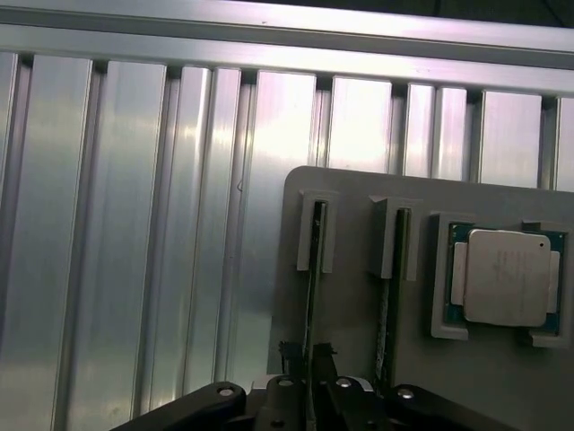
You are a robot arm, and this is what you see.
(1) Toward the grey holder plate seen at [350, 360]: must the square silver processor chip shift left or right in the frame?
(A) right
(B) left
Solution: (B)
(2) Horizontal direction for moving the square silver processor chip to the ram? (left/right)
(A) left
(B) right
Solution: (A)
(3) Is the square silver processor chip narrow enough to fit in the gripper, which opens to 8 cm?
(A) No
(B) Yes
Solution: (B)
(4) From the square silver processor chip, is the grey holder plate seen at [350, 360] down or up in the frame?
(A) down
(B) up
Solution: (A)
